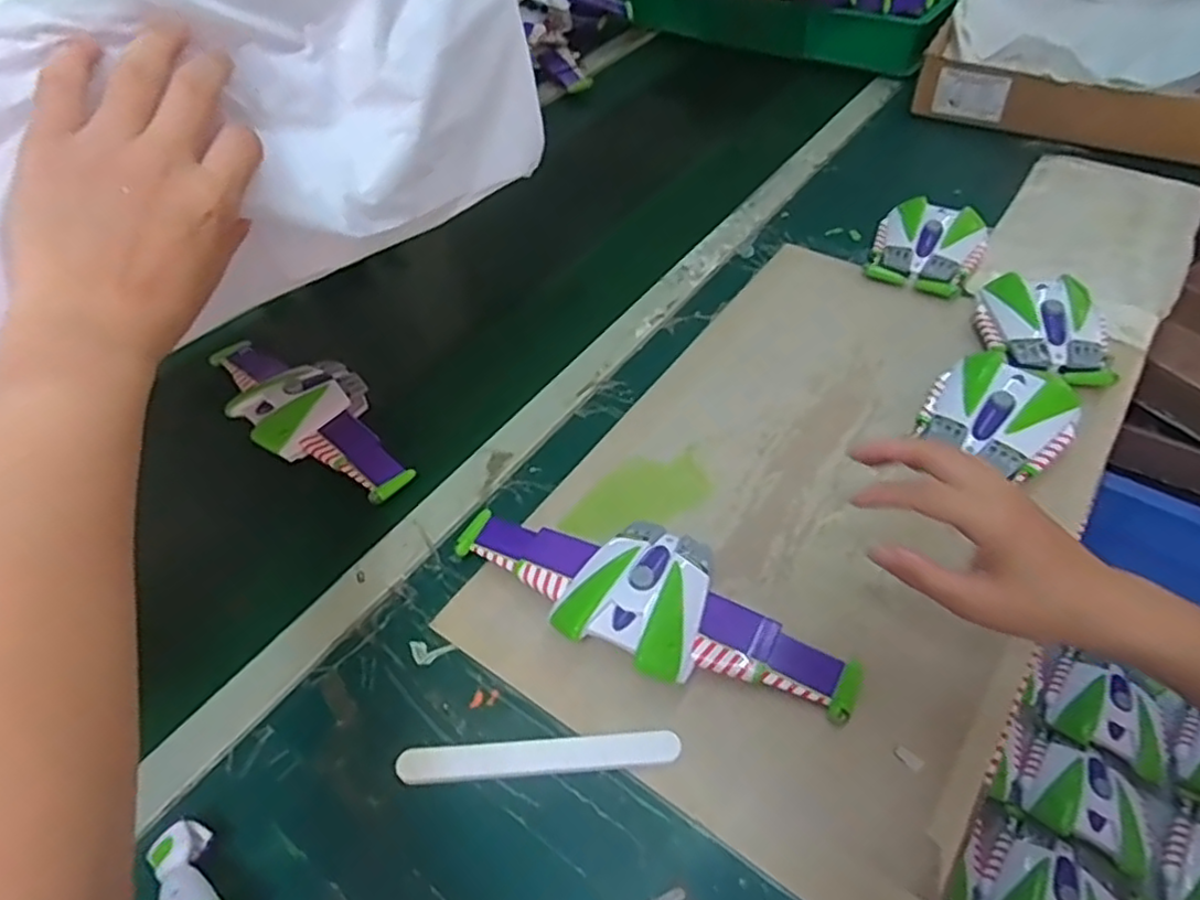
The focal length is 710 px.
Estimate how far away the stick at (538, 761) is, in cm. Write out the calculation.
Endpoints: (395, 768), (681, 746)
Physical size ≈ 18.1 cm
Size in the image = sqrt((681 - 395)^2 + (768 - 746)^2) = 287 px
Depth = focal length * physical size / size in the image = 710 * 18.1 / 287 = 44.8 cm
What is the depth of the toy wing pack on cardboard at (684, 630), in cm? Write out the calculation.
Endpoints: (473, 517), (857, 702)
Physical size ≈ 29.8 cm
Size in the image = sqrt((857 - 473)^2 + (702 - 517)^2) = 426 px
Depth = focal length * physical size / size in the image = 710 * 29.8 / 426 = 49.7 cm
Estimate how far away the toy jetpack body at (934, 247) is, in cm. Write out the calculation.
Endpoints: (877, 228), (982, 257)
Physical size ≈ 11.5 cm
Size in the image = sqrt((982 - 877)^2 + (257 - 228)^2) = 109 px
Depth = focal length * physical size / size in the image = 710 * 11.5 / 109 = 74.9 cm
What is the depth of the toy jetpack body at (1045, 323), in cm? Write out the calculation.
Endpoints: (975, 329), (1105, 329)
Physical size ≈ 12.0 cm
Size in the image = 1105 - 975 = 130 px
Depth = focal length * physical size / size in the image = 710 * 12.0 / 130 = 65.5 cm
